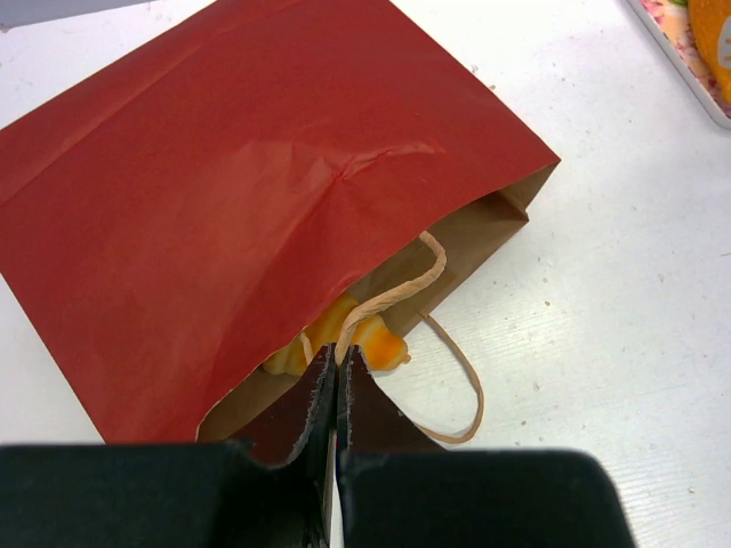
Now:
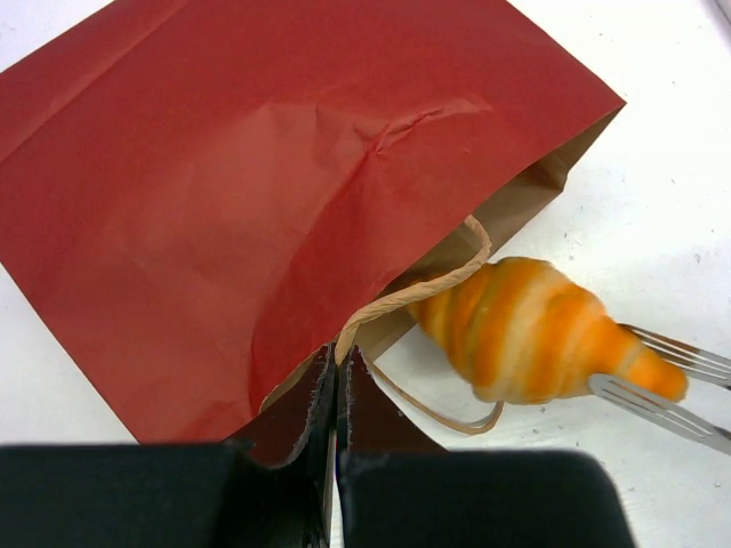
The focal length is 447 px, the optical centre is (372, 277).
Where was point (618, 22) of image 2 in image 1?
[579, 68]
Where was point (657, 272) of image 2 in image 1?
[624, 291]
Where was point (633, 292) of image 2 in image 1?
[603, 311]
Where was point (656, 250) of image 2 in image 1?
[622, 271]
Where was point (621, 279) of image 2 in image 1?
[592, 298]
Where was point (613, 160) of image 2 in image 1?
[580, 190]
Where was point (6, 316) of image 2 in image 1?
[13, 344]
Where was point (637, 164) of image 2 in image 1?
[602, 194]
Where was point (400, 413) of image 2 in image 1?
on the gripper
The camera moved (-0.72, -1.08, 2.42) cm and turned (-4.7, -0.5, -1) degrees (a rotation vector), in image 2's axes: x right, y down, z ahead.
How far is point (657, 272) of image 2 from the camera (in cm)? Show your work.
Same point in image 1: (624, 291)
Lens distortion: small
With the camera's turn undone = (624, 291) rotated by (4.7, 0.5, 1) degrees = (629, 259)
Parallax in x = 629 - 657 = -28 px
Pixels from centre = 629 - 372 = 257 px
Depth = (focal length · move right - pixels from centre · move ahead) / parallax = (447 · (-0.72) - 257 · 2.42) / (-28) = (-321.84 - 621.94) / (-28) = -943.78 / (-28) = 33.7 cm
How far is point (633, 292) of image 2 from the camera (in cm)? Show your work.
Same point in image 1: (603, 311)
Lens distortion: small
With the camera's turn undone = (603, 311) rotated by (4.7, 0.5, 1) degrees = (607, 278)
Parallax in x = 607 - 633 = -26 px
Pixels from centre = 607 - 372 = 235 px
Depth = (focal length · move right - pixels from centre · move ahead) / parallax = (447 · (-0.72) - 235 · 2.42) / (-26) = (-321.84 - 568.7) / (-26) = -890.54 / (-26) = 34.3 cm
